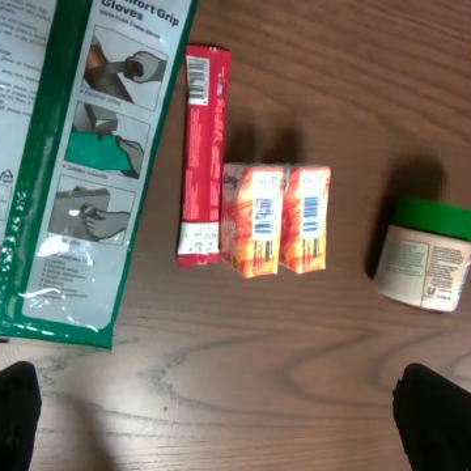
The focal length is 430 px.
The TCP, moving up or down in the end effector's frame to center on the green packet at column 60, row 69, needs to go 5.0 cm up.
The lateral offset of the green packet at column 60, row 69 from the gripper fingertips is 9.4 cm left.
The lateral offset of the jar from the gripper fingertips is 16.7 cm right.
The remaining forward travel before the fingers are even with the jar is 21.9 cm.
